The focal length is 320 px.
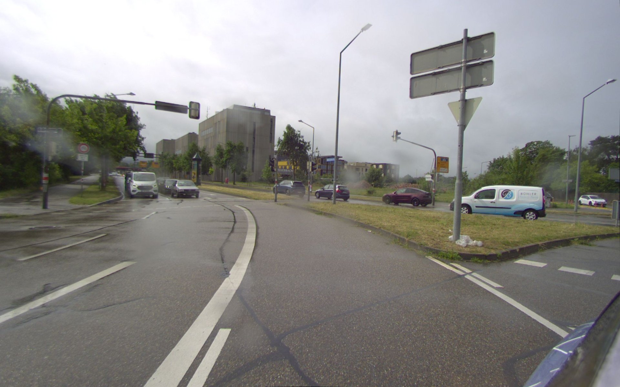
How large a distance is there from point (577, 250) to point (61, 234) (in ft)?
43.6

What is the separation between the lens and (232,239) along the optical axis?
8.46 meters

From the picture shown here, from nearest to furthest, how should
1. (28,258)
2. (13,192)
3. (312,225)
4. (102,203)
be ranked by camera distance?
(28,258)
(312,225)
(102,203)
(13,192)

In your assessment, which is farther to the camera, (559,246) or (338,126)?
(338,126)

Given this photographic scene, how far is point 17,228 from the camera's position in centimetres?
947

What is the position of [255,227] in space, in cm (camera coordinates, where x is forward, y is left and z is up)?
(1050, 164, -120)

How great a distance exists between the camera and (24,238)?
7.76 meters

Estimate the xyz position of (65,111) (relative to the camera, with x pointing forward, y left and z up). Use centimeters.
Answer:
(2518, 1889, 595)

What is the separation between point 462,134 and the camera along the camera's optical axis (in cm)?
764

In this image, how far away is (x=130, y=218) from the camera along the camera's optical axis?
39.8 feet

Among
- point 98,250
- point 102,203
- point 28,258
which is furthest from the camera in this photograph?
point 102,203

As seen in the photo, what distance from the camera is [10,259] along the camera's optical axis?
5729 mm

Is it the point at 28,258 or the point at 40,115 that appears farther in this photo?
the point at 40,115

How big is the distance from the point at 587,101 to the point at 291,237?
1229 inches

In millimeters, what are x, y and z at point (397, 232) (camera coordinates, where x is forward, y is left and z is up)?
(8914, -2536, -1147)

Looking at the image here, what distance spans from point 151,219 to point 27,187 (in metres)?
21.1

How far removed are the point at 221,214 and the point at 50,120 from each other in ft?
60.2

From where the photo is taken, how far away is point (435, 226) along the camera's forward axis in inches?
399

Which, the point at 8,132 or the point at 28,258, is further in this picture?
the point at 8,132

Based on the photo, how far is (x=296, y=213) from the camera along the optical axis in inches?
594

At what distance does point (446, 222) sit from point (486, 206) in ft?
26.3

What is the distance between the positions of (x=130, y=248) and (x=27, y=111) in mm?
23191

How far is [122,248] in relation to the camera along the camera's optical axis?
6982 millimetres
